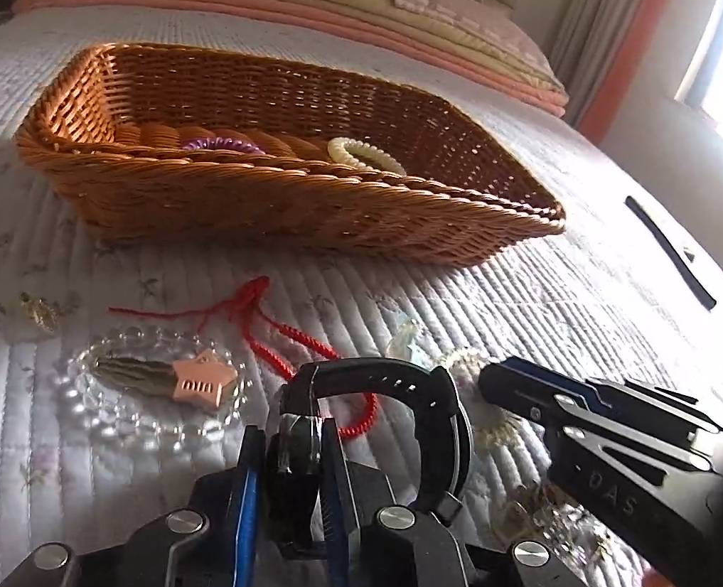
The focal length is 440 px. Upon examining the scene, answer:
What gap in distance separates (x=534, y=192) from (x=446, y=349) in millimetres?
124

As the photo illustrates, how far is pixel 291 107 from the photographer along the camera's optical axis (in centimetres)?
30.0

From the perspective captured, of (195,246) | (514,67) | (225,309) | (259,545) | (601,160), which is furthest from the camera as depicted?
(514,67)

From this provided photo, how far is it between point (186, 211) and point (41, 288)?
71 mm

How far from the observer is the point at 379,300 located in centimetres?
21.8

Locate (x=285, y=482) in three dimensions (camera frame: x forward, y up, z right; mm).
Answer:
(97, -45, -17)

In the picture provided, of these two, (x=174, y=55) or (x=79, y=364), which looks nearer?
(x=79, y=364)

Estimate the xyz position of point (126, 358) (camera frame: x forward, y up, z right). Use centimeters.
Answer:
(14.2, -2.3, -8.5)

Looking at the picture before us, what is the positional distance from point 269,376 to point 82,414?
71 millimetres

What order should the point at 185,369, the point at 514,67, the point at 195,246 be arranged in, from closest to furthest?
the point at 185,369, the point at 195,246, the point at 514,67

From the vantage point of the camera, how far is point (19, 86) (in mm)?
285

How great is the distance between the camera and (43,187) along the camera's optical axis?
193 millimetres

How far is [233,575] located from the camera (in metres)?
0.06

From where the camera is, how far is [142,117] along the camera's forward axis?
257 millimetres

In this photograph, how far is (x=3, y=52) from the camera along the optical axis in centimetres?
35.2

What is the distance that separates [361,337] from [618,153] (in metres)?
2.17

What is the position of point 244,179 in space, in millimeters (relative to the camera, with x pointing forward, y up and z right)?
(150, 41, -41)

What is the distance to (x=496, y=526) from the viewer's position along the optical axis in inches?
5.84

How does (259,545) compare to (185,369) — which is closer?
(259,545)

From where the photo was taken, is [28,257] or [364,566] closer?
[364,566]

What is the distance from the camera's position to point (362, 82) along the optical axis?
12.34 inches

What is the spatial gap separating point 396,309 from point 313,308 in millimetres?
44

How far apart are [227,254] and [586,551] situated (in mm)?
218
